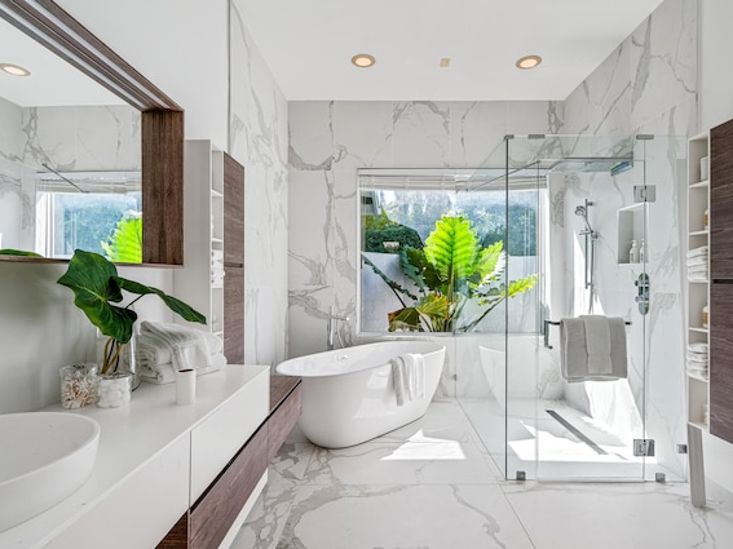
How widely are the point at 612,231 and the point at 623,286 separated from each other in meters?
0.31

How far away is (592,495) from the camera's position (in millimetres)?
2540

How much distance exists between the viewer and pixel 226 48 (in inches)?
108

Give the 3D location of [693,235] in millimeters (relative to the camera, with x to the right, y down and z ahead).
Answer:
(1579, -187, 2306)

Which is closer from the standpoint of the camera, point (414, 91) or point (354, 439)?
point (354, 439)

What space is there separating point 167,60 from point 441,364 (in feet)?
9.50

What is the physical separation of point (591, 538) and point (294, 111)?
3897 mm

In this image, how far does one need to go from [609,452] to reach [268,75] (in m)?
3.47

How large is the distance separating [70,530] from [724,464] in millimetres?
2871

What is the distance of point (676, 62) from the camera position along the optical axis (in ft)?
9.05

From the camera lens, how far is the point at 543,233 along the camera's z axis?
107 inches

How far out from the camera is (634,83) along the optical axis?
321 centimetres

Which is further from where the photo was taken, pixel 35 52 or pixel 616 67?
pixel 616 67

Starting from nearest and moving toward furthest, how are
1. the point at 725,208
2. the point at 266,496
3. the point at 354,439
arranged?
1. the point at 725,208
2. the point at 266,496
3. the point at 354,439

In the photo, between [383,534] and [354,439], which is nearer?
[383,534]

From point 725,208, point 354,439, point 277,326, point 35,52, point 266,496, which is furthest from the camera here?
point 277,326

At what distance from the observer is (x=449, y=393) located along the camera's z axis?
14.4ft

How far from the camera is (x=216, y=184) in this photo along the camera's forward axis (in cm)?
225

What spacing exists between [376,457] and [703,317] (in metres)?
1.96

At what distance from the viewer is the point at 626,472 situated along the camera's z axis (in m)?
2.71

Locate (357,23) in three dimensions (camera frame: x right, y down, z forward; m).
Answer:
(-0.06, -1.58, 3.00)

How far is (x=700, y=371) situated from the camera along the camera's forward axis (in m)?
2.26

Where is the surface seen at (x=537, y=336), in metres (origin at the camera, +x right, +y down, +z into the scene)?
(0.98, 0.36, 2.74)
